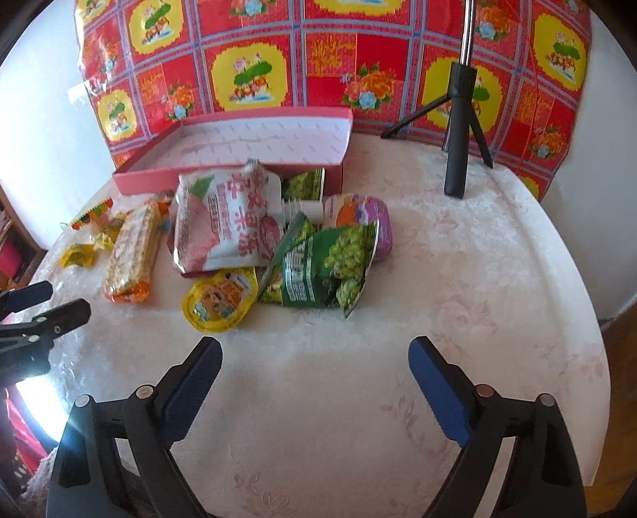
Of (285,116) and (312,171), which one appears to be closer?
(312,171)

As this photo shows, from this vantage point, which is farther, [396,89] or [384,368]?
[396,89]

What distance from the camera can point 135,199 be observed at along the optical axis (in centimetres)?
23.1

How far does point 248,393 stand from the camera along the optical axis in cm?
11.1

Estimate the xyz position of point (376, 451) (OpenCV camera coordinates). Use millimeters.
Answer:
(28, 92, 91)

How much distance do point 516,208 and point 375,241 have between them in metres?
0.218

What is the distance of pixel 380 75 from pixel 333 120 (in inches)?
3.65

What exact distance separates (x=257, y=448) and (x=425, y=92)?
39.0cm

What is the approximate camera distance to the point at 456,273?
0.159 meters

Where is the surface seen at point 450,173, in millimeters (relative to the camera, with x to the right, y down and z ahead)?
(131, -86, 216)

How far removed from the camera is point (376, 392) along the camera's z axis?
0.112 m

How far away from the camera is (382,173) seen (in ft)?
0.801

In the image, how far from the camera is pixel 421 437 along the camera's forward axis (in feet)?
0.307

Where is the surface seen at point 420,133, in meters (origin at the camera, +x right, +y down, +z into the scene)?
(0.144, -0.178, 0.303)

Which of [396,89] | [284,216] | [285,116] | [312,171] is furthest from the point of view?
[285,116]

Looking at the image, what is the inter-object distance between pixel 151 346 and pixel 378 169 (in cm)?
25.7

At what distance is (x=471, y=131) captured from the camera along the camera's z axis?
0.893 ft

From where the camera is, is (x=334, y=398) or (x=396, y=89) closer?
(x=334, y=398)

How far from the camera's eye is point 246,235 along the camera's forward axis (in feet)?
0.456

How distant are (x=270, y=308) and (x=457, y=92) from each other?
283 mm

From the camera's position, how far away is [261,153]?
272 mm

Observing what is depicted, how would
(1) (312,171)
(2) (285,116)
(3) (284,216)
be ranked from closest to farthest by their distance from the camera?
(3) (284,216) → (1) (312,171) → (2) (285,116)

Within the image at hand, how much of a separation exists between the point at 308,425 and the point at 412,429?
5.2 centimetres
